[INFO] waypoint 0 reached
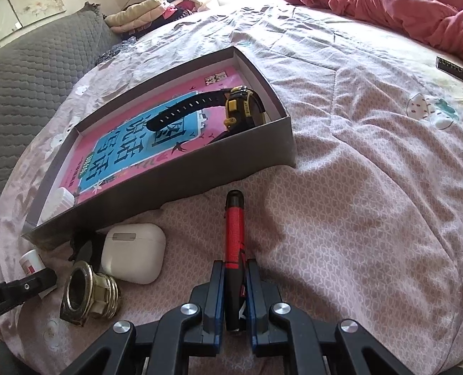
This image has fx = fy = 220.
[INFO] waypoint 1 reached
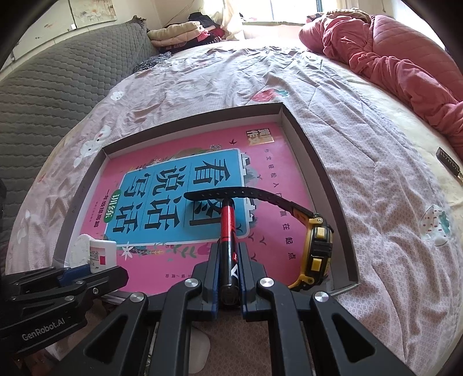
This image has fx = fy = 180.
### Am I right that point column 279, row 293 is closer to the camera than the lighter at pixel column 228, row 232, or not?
yep

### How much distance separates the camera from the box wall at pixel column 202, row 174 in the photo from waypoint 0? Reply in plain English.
Along the camera's viewing axis, the box wall at pixel column 202, row 174 in the photo from waypoint 0 is 14.7 cm out.

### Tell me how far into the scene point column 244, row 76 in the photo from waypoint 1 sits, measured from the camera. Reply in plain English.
The camera is separated from point column 244, row 76 in the photo from waypoint 1 by 38.1 cm.

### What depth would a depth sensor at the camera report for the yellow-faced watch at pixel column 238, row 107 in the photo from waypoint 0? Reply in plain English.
The estimated depth of the yellow-faced watch at pixel column 238, row 107 in the photo from waypoint 0 from the camera is 13.2 cm.

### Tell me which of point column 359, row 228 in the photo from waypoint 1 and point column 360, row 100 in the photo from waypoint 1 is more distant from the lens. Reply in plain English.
Comparing point column 360, row 100 in the photo from waypoint 1 and point column 359, row 228 in the photo from waypoint 1, the more distant object is point column 360, row 100 in the photo from waypoint 1.

